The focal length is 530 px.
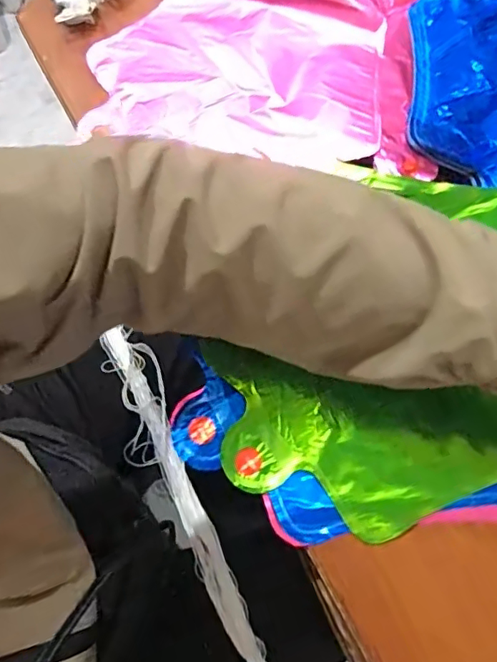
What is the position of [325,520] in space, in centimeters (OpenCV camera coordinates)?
(4.2, 10.2, 31.5)

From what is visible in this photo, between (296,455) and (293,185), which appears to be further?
(296,455)

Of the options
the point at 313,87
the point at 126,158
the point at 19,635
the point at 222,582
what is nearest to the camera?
the point at 126,158

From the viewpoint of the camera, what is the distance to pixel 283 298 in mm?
241

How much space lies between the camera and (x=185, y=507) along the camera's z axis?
1.992ft

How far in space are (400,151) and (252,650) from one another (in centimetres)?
46.7

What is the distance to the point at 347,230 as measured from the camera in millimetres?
234

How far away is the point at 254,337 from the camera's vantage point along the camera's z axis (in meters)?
0.288

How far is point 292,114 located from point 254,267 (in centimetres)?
20.8

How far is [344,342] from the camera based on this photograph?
26.9 centimetres

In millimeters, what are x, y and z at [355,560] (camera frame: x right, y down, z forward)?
(57, 121, 310)

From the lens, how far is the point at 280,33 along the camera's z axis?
409 millimetres

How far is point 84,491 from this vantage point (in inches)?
19.65

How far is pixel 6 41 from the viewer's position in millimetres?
1407

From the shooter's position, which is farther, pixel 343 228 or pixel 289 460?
pixel 289 460

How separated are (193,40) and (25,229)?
0.301 metres

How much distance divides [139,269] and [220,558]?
438mm

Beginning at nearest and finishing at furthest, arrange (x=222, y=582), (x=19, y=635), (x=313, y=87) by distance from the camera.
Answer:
1. (x=19, y=635)
2. (x=313, y=87)
3. (x=222, y=582)

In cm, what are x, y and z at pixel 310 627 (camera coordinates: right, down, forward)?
(5.8, 27.7, 55.1)

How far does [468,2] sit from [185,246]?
0.379 m

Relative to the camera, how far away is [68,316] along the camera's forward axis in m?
0.233

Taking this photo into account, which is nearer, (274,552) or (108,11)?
(108,11)

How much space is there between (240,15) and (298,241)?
0.292 meters
